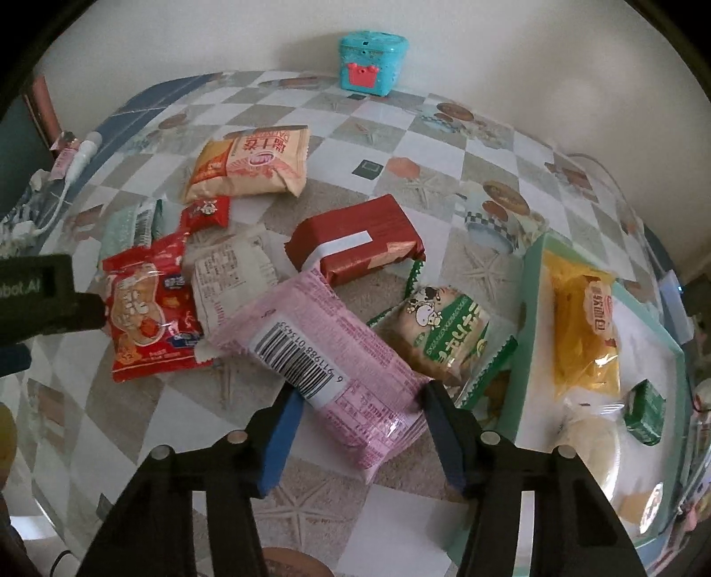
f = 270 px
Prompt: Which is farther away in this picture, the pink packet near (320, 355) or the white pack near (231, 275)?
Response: The white pack

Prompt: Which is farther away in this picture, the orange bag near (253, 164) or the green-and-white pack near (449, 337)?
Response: The orange bag

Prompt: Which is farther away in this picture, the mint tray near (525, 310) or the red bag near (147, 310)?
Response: The mint tray

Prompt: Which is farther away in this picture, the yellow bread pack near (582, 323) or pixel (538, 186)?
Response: Pixel (538, 186)

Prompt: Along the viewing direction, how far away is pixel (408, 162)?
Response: 0.222 metres

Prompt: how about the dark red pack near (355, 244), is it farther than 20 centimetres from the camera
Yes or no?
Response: No

